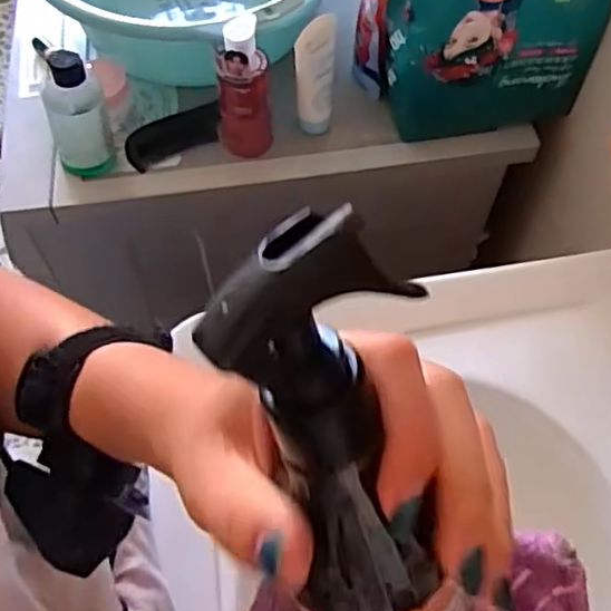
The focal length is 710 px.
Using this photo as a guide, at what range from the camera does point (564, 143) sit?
755mm

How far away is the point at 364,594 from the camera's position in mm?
202

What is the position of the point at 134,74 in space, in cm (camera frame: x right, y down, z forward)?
(-19.6, -26.8, 78.6)

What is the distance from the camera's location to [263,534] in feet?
0.59

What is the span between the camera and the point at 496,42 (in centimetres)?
64.5

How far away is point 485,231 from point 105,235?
0.44 meters

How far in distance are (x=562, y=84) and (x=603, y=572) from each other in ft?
1.50

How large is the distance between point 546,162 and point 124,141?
1.561ft

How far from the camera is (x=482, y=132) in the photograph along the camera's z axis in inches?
29.87

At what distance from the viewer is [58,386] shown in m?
0.33

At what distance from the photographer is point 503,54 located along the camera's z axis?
0.66m

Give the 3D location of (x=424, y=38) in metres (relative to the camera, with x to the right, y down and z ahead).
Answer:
(0.113, -0.254, 0.631)

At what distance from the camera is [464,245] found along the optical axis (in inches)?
33.21

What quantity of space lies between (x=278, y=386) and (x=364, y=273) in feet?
0.10

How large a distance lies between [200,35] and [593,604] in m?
0.60

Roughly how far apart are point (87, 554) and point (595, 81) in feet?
2.11

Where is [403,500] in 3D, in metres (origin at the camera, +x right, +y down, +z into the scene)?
(0.024, 0.045, 0.183)

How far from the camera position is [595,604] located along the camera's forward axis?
23.98 inches
